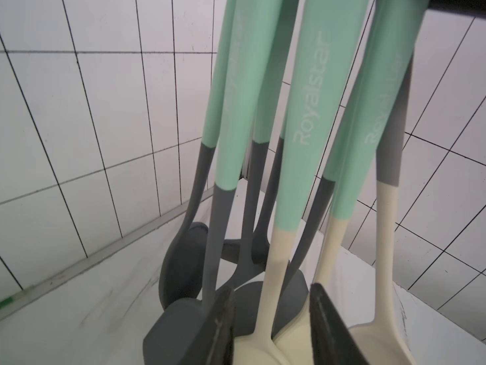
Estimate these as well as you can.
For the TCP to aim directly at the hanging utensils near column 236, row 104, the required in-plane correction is 12 millimetres left and 70 millimetres up.
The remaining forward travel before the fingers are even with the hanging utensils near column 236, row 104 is 24 millimetres.
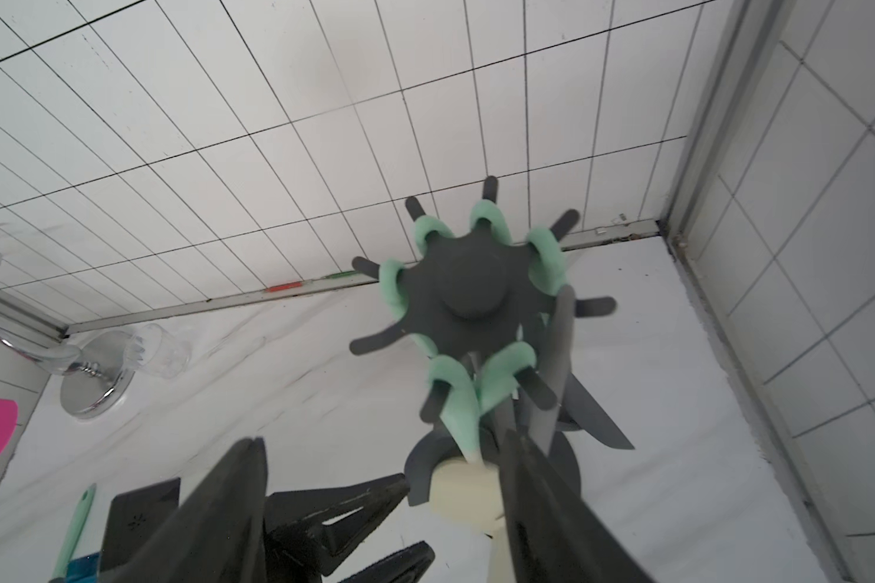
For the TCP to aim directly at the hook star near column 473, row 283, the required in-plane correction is 35 millimetres right and 3 millimetres up.
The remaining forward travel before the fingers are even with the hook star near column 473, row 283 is 68 millimetres.
